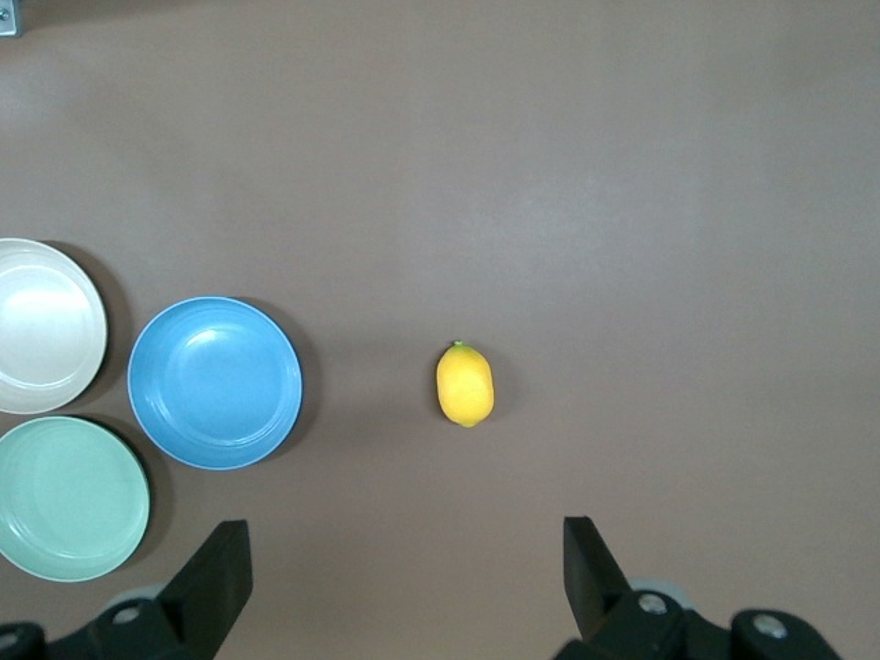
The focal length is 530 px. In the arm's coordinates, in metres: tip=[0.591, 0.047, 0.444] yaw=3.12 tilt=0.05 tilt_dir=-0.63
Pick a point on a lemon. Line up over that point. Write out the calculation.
Lemon: at (465, 391)
Where the gripper would land: (446, 355)
Offset right in the image ≈ 0.020 m
Offset up in the image ≈ -0.034 m
Image right, in the arm's axes = (cos(yaw), sin(yaw)) = (cos(3.12), sin(3.12)) = (-1.000, 0.022)
Image up, in the arm's axes = (-sin(yaw), cos(yaw)) = (-0.022, -1.000)
Move = offset right × image right + offset up × image up = 0.020 × (-1.000, 0.022) + (-0.034) × (-0.022, -1.000) = (-0.019, 0.034) m
Goal = tip + move = (0.591, 0.047) + (-0.019, 0.034) = (0.572, 0.081) m
Distance to move = √((-0.019)² + 0.034²) = 0.039 m
Already lined up (within 0.02 m)? 0.039 ≥ 0.02, so no
